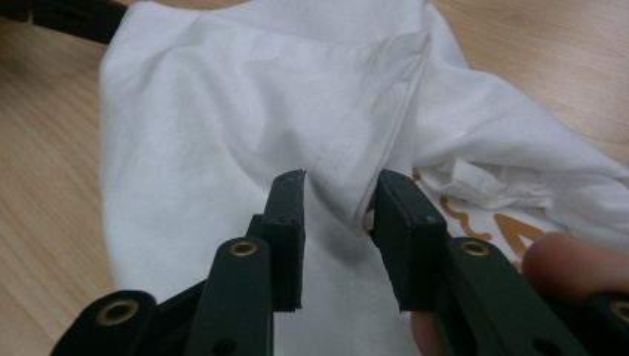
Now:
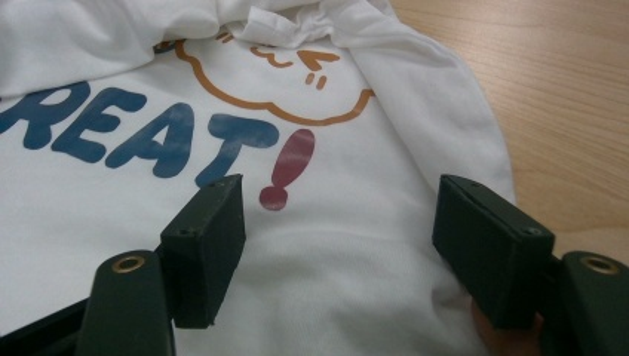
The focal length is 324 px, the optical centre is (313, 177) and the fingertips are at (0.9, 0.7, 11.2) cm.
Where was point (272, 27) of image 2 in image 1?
[476, 188]
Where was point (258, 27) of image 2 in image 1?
[463, 188]
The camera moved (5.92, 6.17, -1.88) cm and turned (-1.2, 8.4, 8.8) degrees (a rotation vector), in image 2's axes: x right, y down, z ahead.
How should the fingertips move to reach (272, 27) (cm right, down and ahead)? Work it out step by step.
In image 1: (476, 188)
Lens distortion: small
Without the rotation = (476, 188) rotated by (1.2, -8.4, -8.8) degrees = (420, 161)
Shift in x = 420 - 272 = 148 px
Pixels from centre = 420 - 313 = 107 px
Depth = (focal length × move right - pixels from centre × move ahead) / shift = (324 × 5.92 - 107 × (-1.88)) / 148 = (1918.08 - (-201.16)) / 148 = 2119.24 / 148 = 14.3 cm
Right of the camera = (x - centre x) × depth / focal length = (272 - 313) × 14.3 / 324 = -1.8 cm
Down from the camera = (y - centre y) × depth / focal length = (27 - 177) × 14.3 / 324 = -6.6 cm
Offset = (right, down, depth) - fingertips = (-1.8, -6.6, 14.3) - (0.9, 0.7, 11.2) = (-2.7, -7.3, 3.1) cm
If I closed now, would that point be between the fingertips? no
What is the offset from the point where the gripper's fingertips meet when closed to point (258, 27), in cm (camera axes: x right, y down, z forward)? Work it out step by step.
In image 1: (463, 188)
Lens distortion: small
Without the rotation = (463, 188) rotated by (1.2, -8.4, -8.8) degrees = (408, 162)
Shift in x = 408 - 258 = 150 px
Pixels from centre = 408 - 313 = 95 px
Depth = (focal length × move right - pixels from centre × move ahead) / shift = (324 × 5.92 - 95 × (-1.88)) / 150 = (1918.08 - (-178.6)) / 150 = 2096.68 / 150 = 14.0 cm
Right of the camera = (x - centre x) × depth / focal length = (258 - 313) × 14.0 / 324 = -2.4 cm
Down from the camera = (y - centre y) × depth / focal length = (27 - 177) × 14.0 / 324 = -6.5 cm
Offset = (right, down, depth) - fingertips = (-2.4, -6.5, 14.0) - (0.9, 0.7, 11.2) = (-3.3, -7.2, 2.8) cm
If I closed now, would that point be between the fingertips? no
